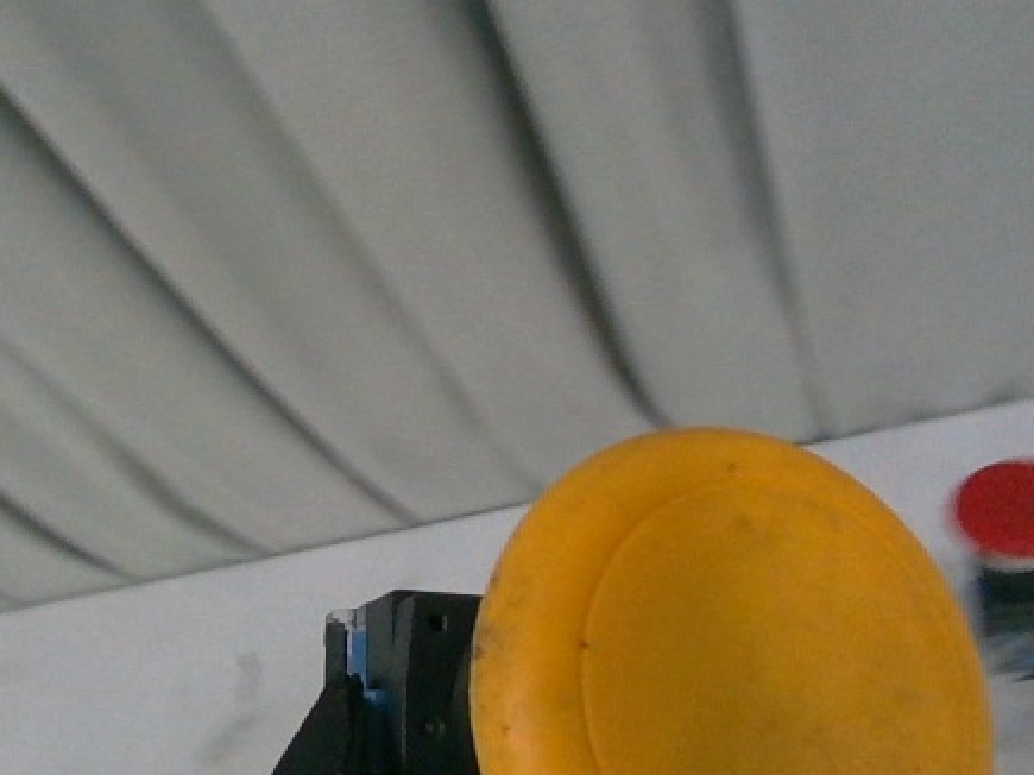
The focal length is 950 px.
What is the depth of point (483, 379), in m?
0.426
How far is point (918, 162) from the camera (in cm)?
30.8
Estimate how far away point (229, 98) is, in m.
0.332
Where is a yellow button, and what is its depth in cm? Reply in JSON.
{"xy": [733, 733], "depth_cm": 6.3}
